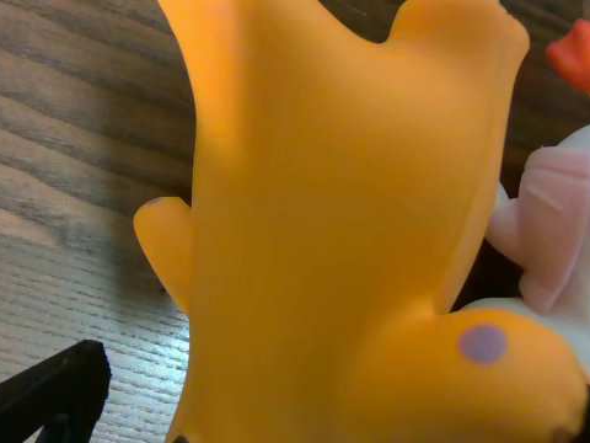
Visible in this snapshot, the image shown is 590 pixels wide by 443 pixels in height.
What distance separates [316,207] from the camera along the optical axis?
0.243ft

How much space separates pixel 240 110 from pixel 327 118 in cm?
1.7

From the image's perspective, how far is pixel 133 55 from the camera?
113mm

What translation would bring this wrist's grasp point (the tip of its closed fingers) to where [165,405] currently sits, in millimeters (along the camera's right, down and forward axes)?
(-42, 28, 39)

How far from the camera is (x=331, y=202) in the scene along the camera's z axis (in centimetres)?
7.3

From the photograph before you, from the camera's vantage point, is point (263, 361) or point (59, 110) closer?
point (263, 361)

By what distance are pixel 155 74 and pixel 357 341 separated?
0.303ft

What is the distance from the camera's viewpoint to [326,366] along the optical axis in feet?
0.247

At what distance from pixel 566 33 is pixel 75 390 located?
16.0 centimetres

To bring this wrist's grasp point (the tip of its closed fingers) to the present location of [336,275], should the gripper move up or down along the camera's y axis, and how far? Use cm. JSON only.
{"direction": "up", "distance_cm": 2.4}

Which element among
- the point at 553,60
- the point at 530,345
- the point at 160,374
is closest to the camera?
the point at 530,345

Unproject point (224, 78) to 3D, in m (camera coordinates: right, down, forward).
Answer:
(-0.013, -0.027, 0.075)

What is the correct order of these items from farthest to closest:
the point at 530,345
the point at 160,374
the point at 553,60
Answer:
the point at 160,374
the point at 553,60
the point at 530,345

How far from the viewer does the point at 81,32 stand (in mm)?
111

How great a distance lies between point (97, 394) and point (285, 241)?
0.193ft

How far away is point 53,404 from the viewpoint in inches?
2.95

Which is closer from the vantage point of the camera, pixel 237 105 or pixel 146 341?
pixel 237 105

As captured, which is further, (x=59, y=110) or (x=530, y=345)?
(x=59, y=110)

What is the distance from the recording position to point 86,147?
11.7 cm

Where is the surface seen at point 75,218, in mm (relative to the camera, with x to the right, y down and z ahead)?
(-67, -1, 120)

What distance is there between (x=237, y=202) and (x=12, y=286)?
0.303 feet

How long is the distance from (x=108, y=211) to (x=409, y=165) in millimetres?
92

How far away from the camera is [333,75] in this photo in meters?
0.071

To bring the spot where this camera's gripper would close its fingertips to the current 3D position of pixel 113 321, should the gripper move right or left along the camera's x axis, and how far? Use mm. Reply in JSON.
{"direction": "left", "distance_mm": 56}

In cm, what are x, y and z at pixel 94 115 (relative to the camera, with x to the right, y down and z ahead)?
(-5.9, -3.1, 11.5)

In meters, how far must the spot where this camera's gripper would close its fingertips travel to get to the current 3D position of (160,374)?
0.059

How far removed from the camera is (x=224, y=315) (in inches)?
3.18
